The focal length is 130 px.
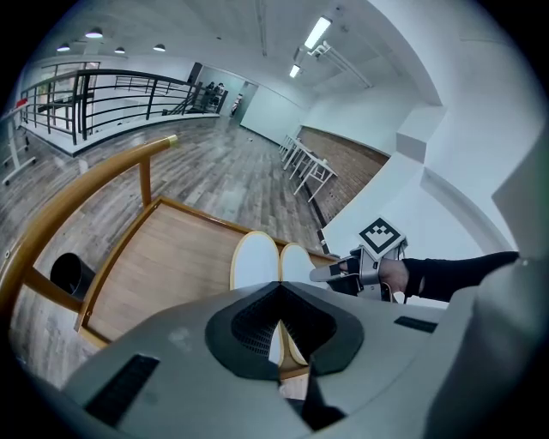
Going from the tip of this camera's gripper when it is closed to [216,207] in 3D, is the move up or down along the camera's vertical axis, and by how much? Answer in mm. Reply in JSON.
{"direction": "up", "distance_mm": 168}

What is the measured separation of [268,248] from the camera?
12.32 inches

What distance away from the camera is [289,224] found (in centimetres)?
166.8

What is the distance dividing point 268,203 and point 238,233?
4.810 ft

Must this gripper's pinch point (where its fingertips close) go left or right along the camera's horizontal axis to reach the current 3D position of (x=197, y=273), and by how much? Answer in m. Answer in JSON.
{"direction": "left", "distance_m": 0.147}

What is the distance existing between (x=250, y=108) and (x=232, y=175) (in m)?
4.567

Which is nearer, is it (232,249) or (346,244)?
(232,249)

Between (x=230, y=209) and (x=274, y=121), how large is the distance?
5.124 metres

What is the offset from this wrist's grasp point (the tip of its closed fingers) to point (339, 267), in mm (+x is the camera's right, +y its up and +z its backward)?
(106, -36, -109)

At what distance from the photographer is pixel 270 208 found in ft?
5.545

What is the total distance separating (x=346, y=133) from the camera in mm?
2026

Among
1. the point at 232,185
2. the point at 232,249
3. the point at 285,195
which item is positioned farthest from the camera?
the point at 285,195

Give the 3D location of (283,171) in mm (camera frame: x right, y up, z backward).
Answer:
(155, 1217, -3153)

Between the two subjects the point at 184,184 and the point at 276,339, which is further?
the point at 184,184

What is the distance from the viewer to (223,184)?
1.530m

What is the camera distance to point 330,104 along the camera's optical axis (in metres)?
2.979

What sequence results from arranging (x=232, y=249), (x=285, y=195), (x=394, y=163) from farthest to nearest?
1. (x=285, y=195)
2. (x=394, y=163)
3. (x=232, y=249)

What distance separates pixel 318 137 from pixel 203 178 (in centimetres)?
337.8

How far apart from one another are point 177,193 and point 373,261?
1.465 meters

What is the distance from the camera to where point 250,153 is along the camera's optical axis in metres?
2.912

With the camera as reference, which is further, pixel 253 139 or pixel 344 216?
pixel 253 139

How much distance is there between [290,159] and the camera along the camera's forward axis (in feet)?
10.238

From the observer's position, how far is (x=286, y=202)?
6.643 ft

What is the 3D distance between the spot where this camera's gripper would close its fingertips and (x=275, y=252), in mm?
210

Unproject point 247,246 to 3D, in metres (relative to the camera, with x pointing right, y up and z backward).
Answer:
(-0.067, -0.061, -0.286)

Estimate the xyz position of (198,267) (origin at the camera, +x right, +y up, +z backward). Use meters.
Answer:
(-0.142, -0.086, -0.206)

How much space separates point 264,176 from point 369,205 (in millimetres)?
1775
